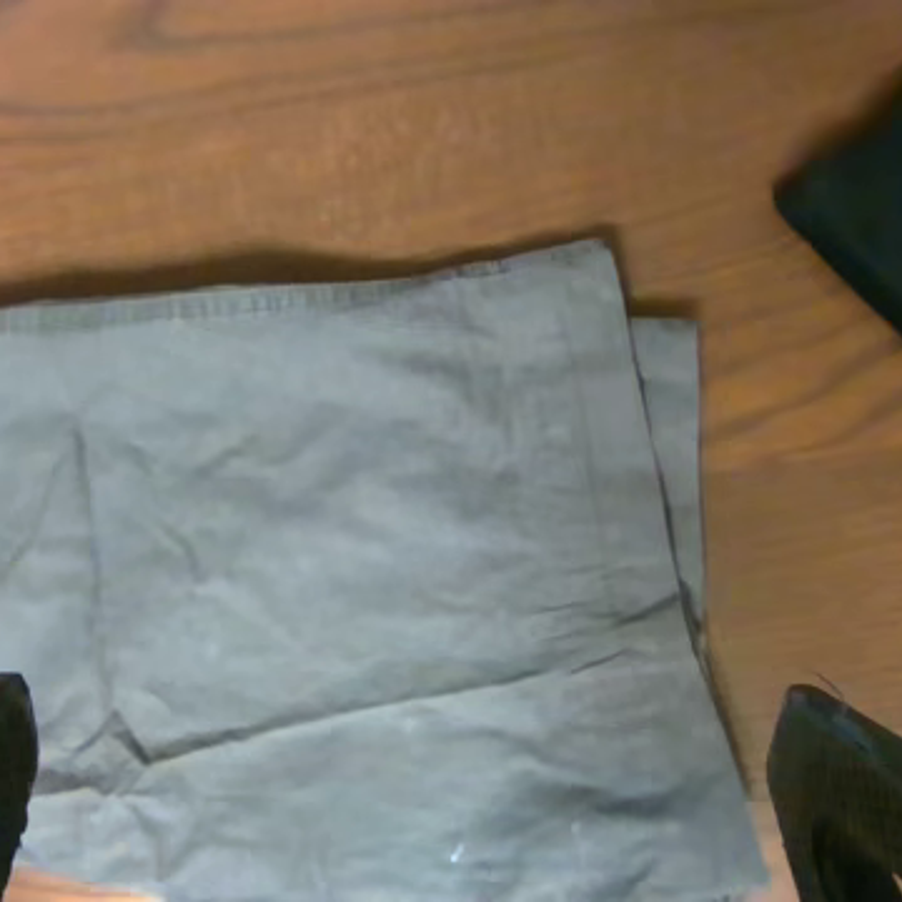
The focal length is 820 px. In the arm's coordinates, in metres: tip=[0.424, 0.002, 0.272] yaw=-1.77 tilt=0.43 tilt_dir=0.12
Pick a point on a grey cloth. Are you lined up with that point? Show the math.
Grey cloth: at (264, 509)
Spot straight below the gripper: (495, 513)
Offset right in the image ~ -0.110 m
Offset up in the image ~ 0.000 m
Image right, in the arm's axes = (cos(yaw), sin(yaw)) = (cos(-1.77), sin(-1.77)) = (-0.198, -0.980)
Image up, in the arm's axes = (-sin(yaw), cos(yaw)) = (0.980, -0.198)
Move = offset right * image right + offset up * image up = -0.110 * (-0.198, -0.980) + 0.000 * (0.980, -0.198) = (0.022, 0.108) m
Goal = tip + move = (0.424, 0.002) + (0.022, 0.108) = (0.446, 0.110) m
Length of the move = sqrt(0.022**2 + 0.108**2) = 0.110 m
Lined up (within 0.02 m)? 0.110 >= 0.02, so no
